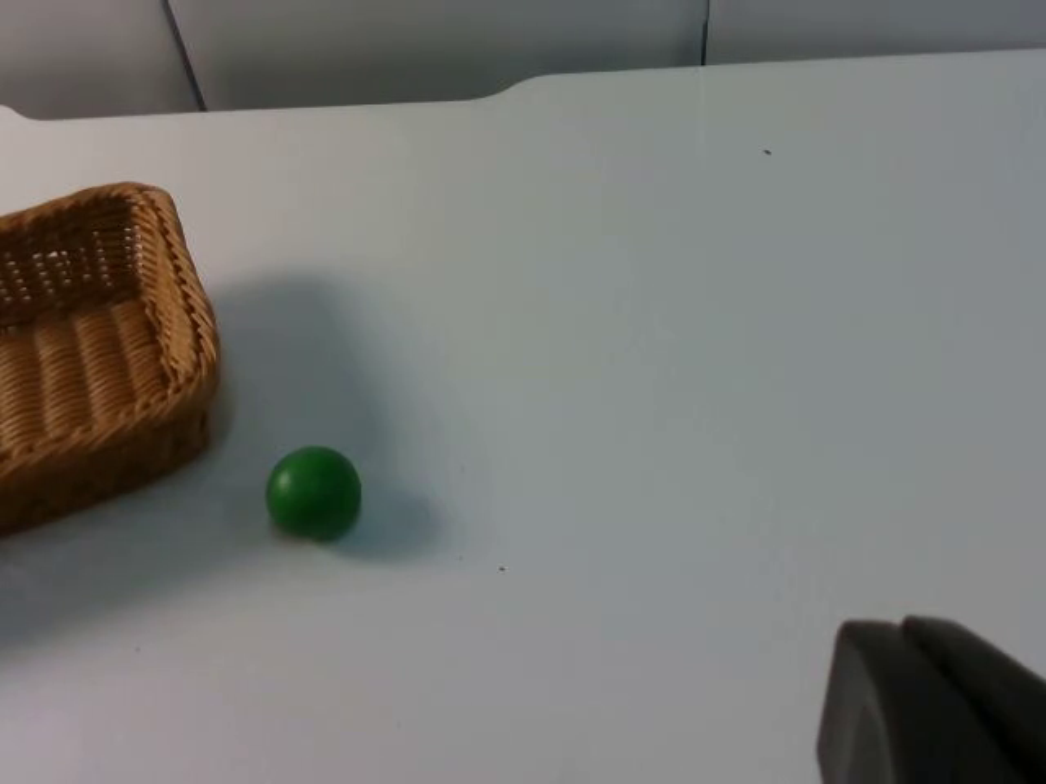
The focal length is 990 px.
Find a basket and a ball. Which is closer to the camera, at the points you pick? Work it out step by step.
Basket: at (98, 343), depth ≈ 57.2 cm
Ball: at (314, 492), depth ≈ 45.6 cm
Compare the depths: 45.6 < 57.2
Answer: ball
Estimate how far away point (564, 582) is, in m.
0.457
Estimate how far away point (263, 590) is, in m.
0.467
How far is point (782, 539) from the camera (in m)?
0.463
